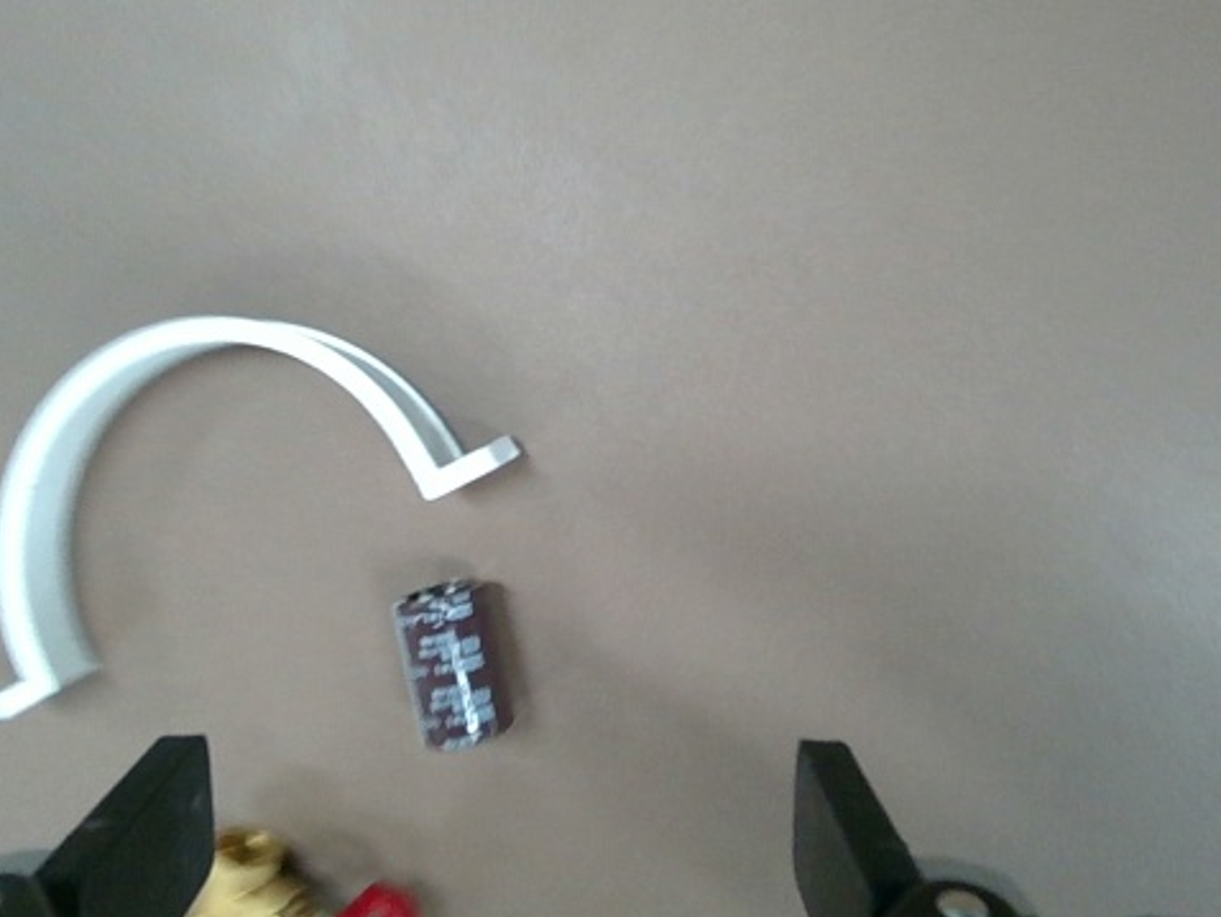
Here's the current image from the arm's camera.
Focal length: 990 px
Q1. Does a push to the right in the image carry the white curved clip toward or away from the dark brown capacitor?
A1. toward

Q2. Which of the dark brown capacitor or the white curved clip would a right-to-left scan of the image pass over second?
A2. the white curved clip

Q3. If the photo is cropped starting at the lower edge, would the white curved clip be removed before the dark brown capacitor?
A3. no

